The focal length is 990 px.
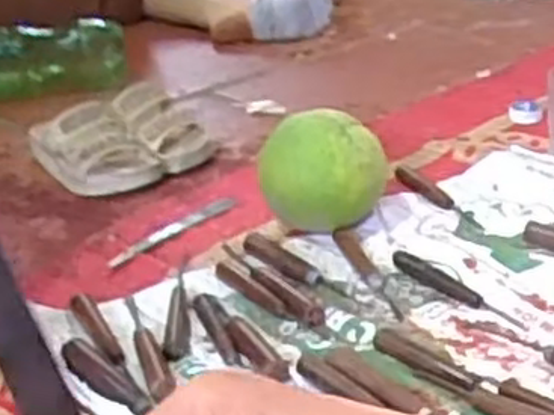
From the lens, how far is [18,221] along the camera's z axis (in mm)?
1132

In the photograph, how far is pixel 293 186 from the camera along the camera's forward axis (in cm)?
100.5

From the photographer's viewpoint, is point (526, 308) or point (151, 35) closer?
point (526, 308)

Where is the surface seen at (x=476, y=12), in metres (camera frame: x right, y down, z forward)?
(0.375, -0.370, 1.845)

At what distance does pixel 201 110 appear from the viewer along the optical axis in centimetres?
140.4

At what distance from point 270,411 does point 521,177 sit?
0.937 metres

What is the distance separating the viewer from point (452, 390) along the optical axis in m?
0.800

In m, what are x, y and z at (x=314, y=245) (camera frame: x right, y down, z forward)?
(0.040, 0.039, 1.043)

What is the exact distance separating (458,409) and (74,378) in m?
0.304

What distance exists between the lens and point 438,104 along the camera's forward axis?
141.2cm

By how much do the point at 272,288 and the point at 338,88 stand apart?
0.562 meters

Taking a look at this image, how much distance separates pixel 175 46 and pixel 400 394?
1.003 meters

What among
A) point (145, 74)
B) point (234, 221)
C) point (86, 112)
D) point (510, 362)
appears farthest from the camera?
point (145, 74)

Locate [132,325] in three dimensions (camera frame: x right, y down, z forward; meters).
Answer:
(-0.126, 0.104, 0.912)

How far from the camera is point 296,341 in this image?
2.850 feet

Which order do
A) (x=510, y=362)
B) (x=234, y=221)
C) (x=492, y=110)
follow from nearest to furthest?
(x=510, y=362) → (x=234, y=221) → (x=492, y=110)

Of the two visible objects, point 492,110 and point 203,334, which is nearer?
point 203,334

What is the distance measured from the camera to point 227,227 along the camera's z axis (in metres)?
1.083

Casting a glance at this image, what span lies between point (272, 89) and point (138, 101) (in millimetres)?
266

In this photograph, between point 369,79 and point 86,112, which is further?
point 369,79

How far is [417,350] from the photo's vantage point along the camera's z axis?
83.5 centimetres

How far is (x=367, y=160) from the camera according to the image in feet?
3.318

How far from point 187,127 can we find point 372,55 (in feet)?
1.668
